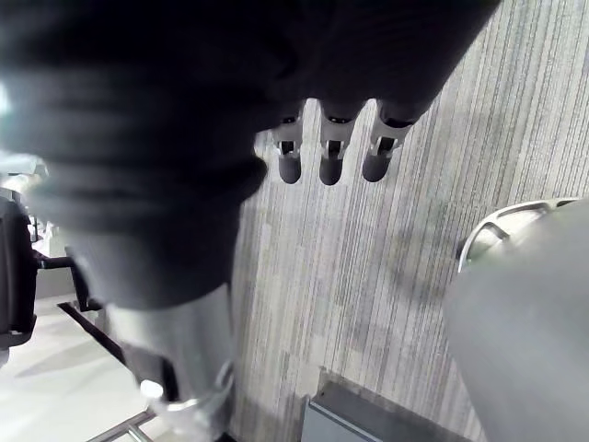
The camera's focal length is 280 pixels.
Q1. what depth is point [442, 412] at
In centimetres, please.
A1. ~55.5 cm

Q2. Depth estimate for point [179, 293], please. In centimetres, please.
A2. ~7.6 cm

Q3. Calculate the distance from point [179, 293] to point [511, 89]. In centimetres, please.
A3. ~66.6 cm

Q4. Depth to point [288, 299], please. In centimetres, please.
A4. ~73.6 cm

